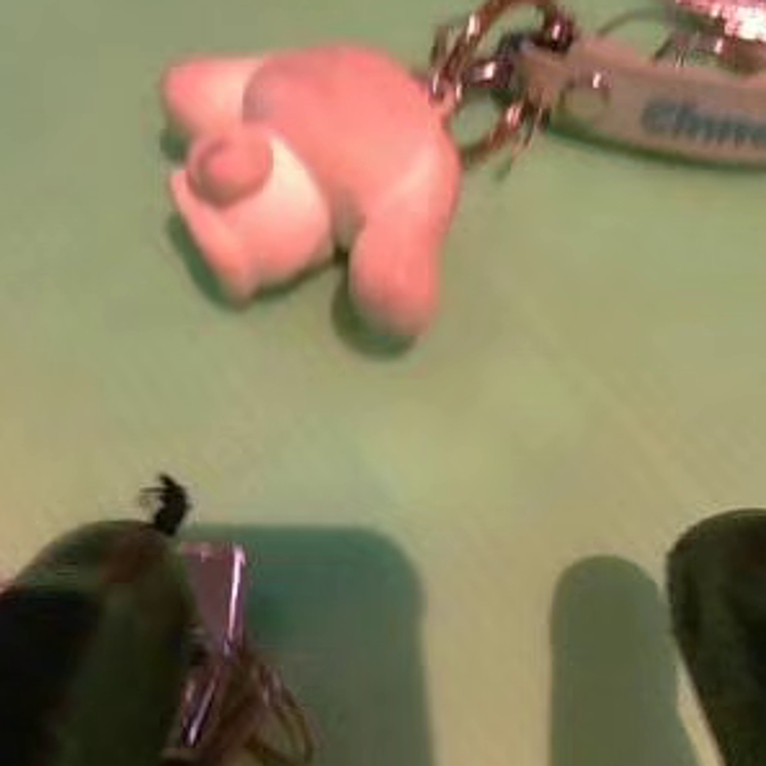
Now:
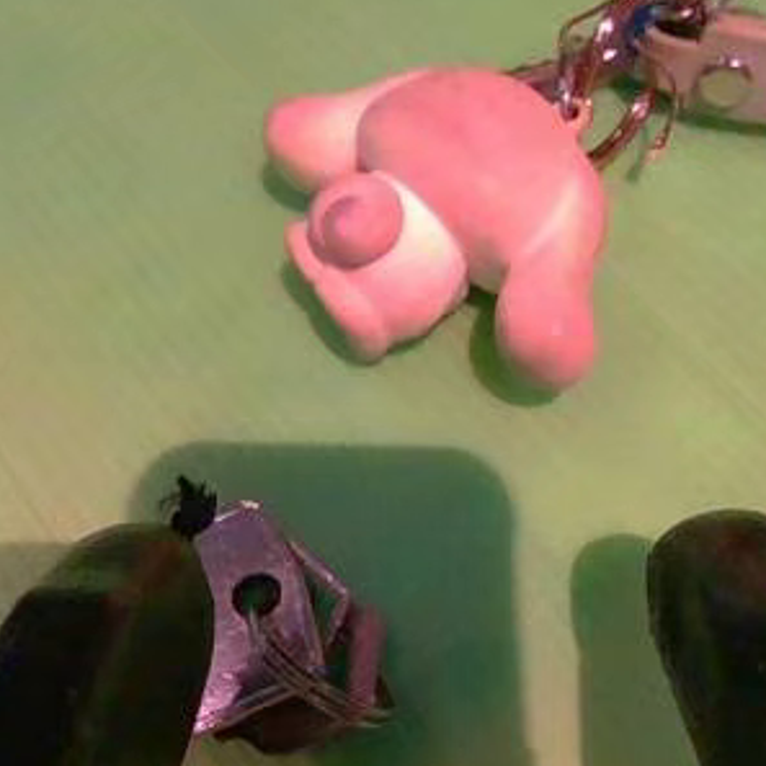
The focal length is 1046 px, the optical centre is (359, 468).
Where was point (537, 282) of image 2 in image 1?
[389, 233]
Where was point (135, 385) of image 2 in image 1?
[7, 308]
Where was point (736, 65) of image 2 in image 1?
[597, 83]
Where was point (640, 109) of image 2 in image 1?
[513, 119]
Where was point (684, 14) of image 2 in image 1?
[553, 32]
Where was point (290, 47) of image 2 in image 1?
[198, 31]
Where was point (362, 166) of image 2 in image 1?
[245, 121]
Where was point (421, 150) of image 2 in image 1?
[296, 108]
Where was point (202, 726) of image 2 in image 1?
hidden
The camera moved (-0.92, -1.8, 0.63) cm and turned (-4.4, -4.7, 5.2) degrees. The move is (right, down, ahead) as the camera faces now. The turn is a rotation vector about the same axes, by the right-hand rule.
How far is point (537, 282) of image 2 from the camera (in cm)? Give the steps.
In image 1: (389, 233)
Lens distortion: small
Without the rotation = (389, 233) rotated by (4.4, 4.7, -5.2) degrees = (451, 140)
Shift in y = 140 - 282 = -142 px
Pixels from centre = 140 - 468 = -328 px
Depth = (focal length · move down - pixels from centre · move ahead) / shift = (1046 · (-1.8) - (-328) · 0.63) / (-142) = (-1882.8 - (-206.64)) / (-142) = -1676.16 / (-142) = 11.8 cm
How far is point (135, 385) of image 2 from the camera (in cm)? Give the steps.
In image 1: (7, 308)
Lens distortion: small
Without the rotation = (7, 308) rotated by (4.4, 4.7, -5.2) degrees = (80, 258)
Shift in y = 258 - 385 = -127 px
Pixels from centre = 258 - 468 = -210 px
Depth = (focal length · move down - pixels from centre · move ahead) / shift = (1046 · (-1.8) - (-210) · 0.63) / (-127) = (-1882.8 - (-132.3)) / (-127) = -1750.5 / (-127) = 13.8 cm
